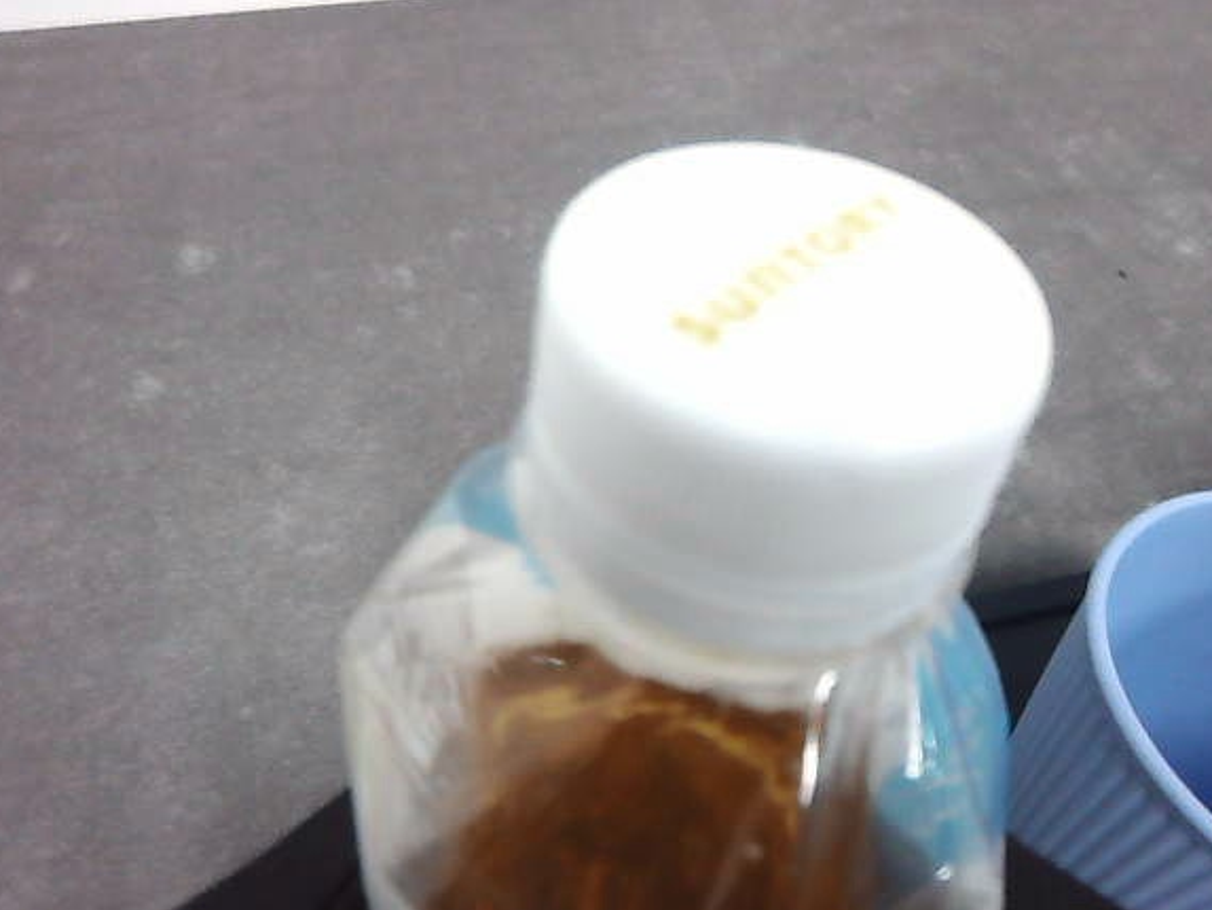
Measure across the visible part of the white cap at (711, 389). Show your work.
True span ≈ 16.2 cm
Endpoints: (533, 365), (1023, 433)
Span in pixels = √((1023 − 533)² + (433 − 365)²) = 495 px
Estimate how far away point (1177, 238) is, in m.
0.423
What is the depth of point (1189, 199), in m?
0.441
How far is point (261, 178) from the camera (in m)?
0.414
